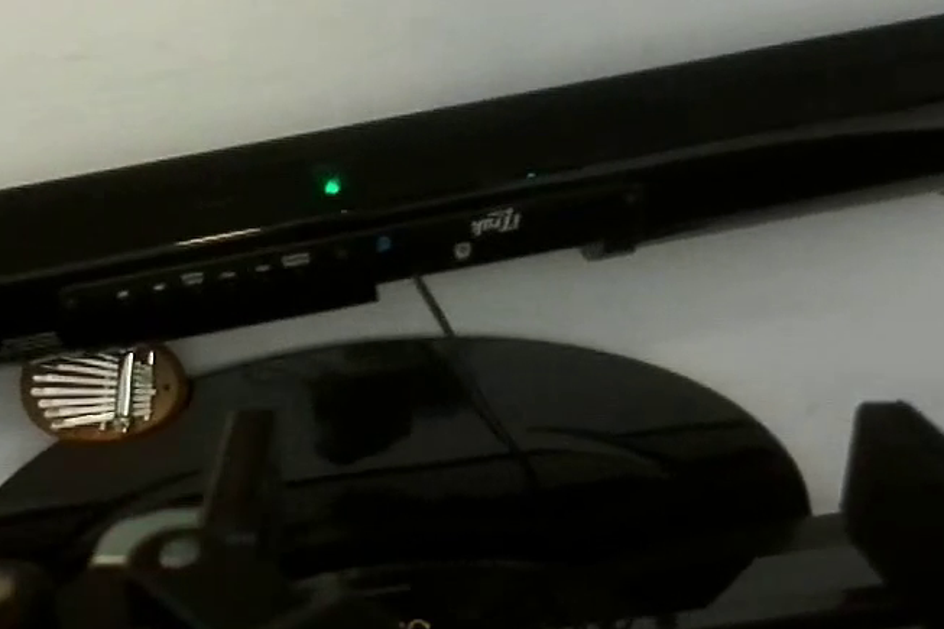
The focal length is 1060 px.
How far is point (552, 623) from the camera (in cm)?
39.7
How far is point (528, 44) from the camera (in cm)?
45.7
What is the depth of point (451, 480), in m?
0.483
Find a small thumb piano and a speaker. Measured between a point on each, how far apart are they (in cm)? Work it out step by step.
Small thumb piano: at (103, 392), depth ~ 44.8 cm
Speaker: at (18, 236), depth ~ 40.6 cm
Difference across the image ~ 6.7 cm
Depth difference = 44.8 - 40.6 = 4.2 cm
Total distance = sqrt(difference across the image**2 + depth difference**2) = sqrt(6.7**2 + 4.2**2) = 7.9 cm
